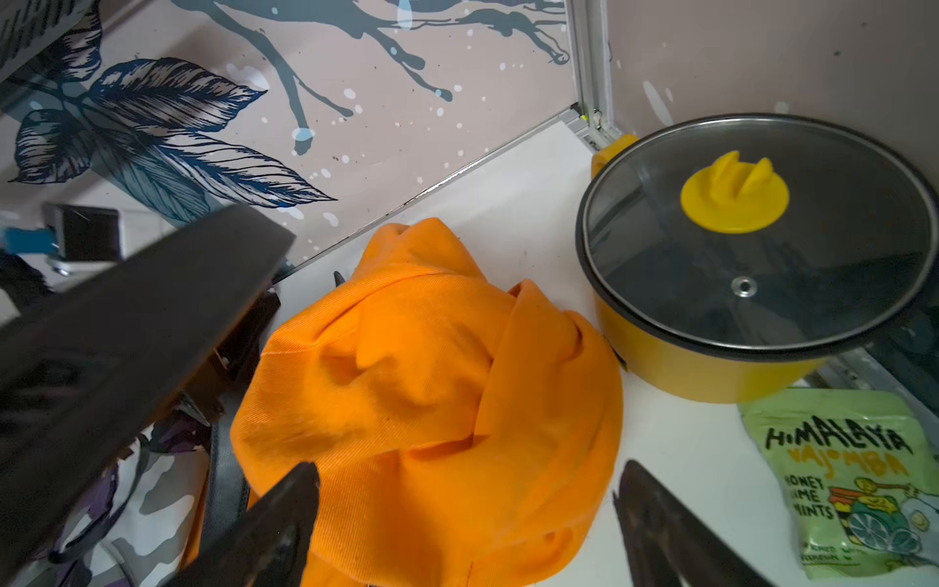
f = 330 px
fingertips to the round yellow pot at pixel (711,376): 186 mm
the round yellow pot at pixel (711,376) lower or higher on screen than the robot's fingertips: higher
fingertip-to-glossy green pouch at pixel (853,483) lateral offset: 234 mm to the right
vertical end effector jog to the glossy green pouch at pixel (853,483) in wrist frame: 100 mm down
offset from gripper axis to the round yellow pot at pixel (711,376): 150 mm to the right, then 48 mm down
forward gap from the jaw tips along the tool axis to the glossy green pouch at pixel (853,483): 69 mm
